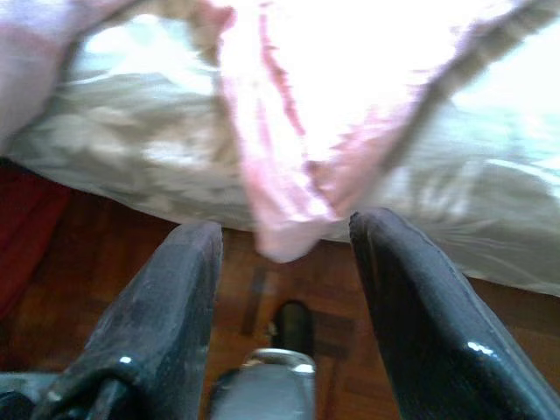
[request] Looking at this photo, what's the depth of the bed at (132, 149) (cm)? No need to be exact.
[reply] 29 centimeters
[request] Looking at this photo, what's the depth of the pink cartoon-print quilt at (289, 175) (cm)? No need to be exact.
[reply] 22 centimeters
[request] Looking at this photo, what's the depth of the spot at (234, 101) (cm)? No need to be exact.
[reply] 23 centimeters
[request] Looking at this photo, what's the depth of the spot at (472, 243) (cm)? No need to be exact.
[reply] 31 centimeters
[request] Looking at this photo, what's the depth of the spot at (309, 109) (cm)? No need to be exact.
[reply] 21 centimeters
[request] Looking at this photo, what's the depth of the spot at (419, 164) (cm)? No need to be exact.
[reply] 26 centimeters
[request] Check which of the spot at (342, 173) and the spot at (235, 272) is farther from the camera.
[reply] the spot at (235, 272)
